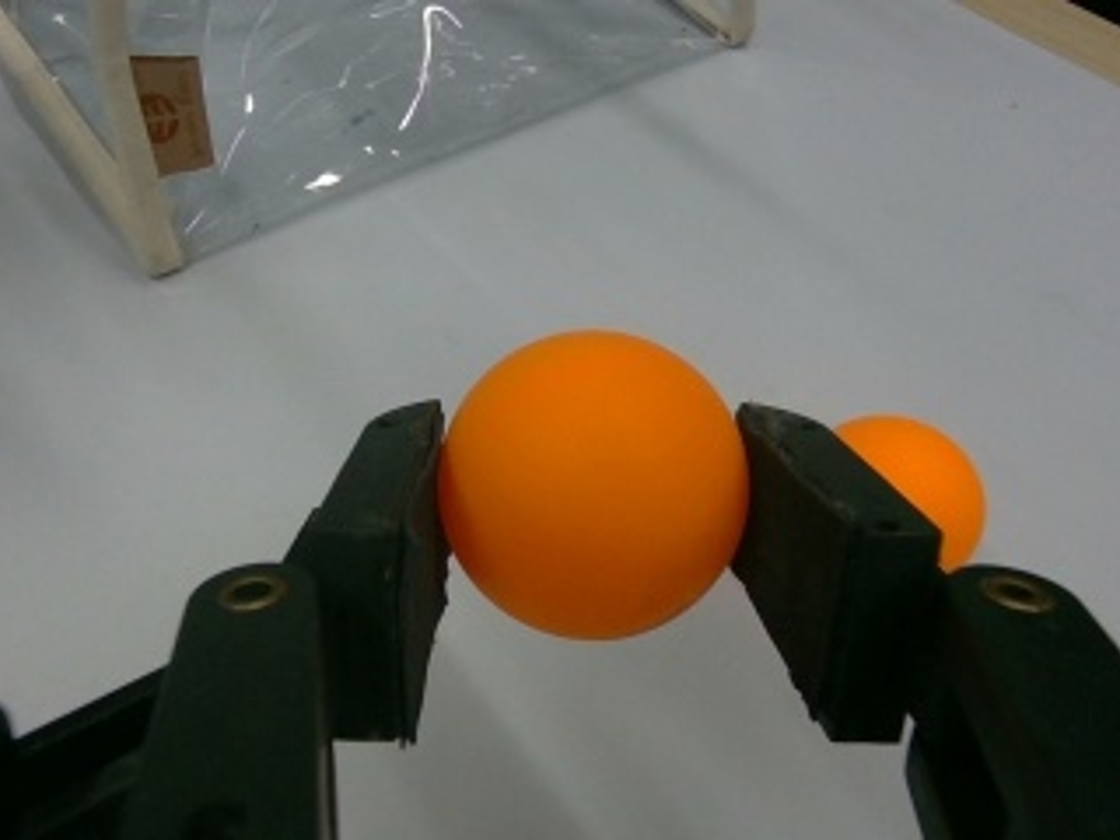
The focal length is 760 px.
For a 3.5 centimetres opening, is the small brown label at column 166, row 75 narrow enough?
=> yep
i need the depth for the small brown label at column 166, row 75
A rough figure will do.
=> about 20 centimetres
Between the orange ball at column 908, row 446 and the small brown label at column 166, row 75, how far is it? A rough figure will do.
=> about 21 centimetres
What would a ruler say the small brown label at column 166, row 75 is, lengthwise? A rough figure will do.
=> about 3 centimetres
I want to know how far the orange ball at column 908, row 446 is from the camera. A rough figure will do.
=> about 16 centimetres
